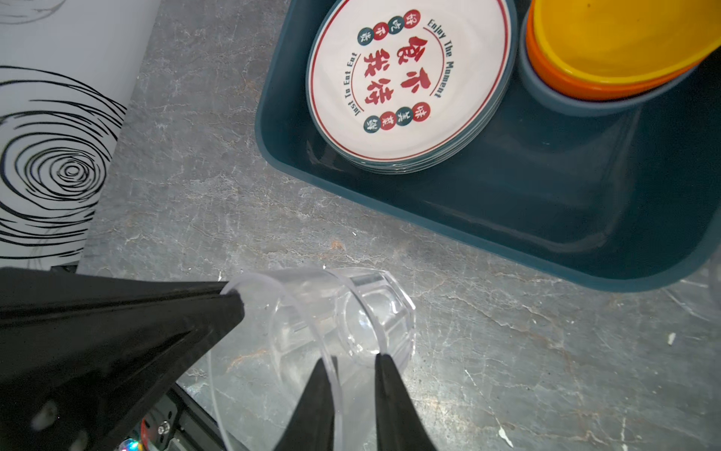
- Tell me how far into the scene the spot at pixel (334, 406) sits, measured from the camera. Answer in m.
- ~0.078 meters
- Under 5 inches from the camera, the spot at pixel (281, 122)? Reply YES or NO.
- NO
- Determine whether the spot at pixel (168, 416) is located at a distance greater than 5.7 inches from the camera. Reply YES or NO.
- YES
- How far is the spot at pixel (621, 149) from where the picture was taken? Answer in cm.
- ~21.0 centimeters
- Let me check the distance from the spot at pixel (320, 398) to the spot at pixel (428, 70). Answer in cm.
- ~27.0 centimeters
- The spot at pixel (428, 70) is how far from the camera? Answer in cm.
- ~24.7 centimeters
